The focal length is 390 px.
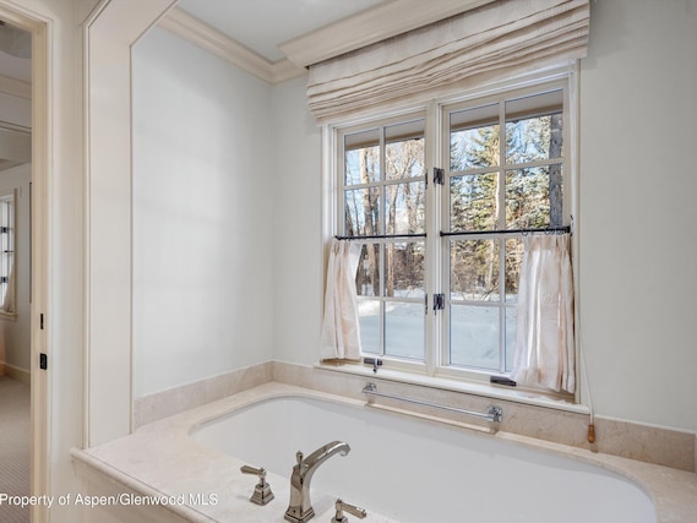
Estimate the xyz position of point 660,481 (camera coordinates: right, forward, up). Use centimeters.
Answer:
(107, 135, -76)

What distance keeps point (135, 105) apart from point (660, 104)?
2.19m

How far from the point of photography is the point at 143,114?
6.00 ft

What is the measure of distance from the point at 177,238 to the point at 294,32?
1.29m

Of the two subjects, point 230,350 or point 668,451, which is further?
point 230,350

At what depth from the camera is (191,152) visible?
2.05 metres

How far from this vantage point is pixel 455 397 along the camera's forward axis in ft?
6.15

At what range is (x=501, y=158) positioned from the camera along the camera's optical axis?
1935mm

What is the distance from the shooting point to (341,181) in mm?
2435

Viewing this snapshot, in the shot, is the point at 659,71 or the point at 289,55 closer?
the point at 659,71

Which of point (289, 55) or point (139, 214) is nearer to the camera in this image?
point (139, 214)

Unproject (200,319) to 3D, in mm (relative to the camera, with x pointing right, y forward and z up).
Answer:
(-804, 2089, -312)

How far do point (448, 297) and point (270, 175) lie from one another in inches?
53.9

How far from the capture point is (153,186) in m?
1.87

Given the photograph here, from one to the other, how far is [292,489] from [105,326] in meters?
1.03

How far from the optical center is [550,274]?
169 cm

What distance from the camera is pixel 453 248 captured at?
2.06m

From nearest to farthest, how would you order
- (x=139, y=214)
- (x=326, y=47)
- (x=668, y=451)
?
1. (x=668, y=451)
2. (x=139, y=214)
3. (x=326, y=47)

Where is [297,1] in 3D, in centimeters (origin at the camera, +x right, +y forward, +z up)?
(-25, 188, 126)

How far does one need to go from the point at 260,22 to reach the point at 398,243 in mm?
1390

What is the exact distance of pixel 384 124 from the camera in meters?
2.28

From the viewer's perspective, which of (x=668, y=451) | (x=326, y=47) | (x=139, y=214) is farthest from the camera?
(x=326, y=47)

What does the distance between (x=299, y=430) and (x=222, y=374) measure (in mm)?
555
